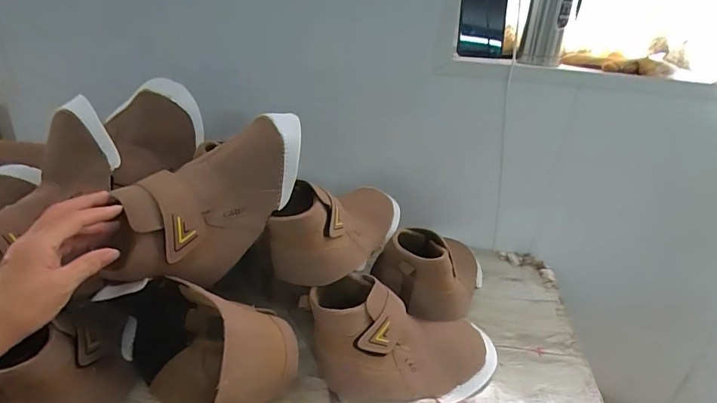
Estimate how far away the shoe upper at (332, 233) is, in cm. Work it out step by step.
Edges: (266, 227), (397, 227)
Actual span ≈ 19.4 cm
Apparent span = 397 − 266 = 131 px
Focal length ≈ 420 px
Distance from the camera = focal length × actual span / apparent span = 420 × 19.4 / 131 = 62.2 cm
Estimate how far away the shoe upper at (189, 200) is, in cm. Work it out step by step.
Edges: (100, 274), (297, 173)
Actual span ≈ 26.9 cm
Apparent span = √((297 − 100)² + (274 − 173)²) = 221 px
Distance from the camera = focal length × actual span / apparent span = 420 × 26.9 / 221 = 51.1 cm
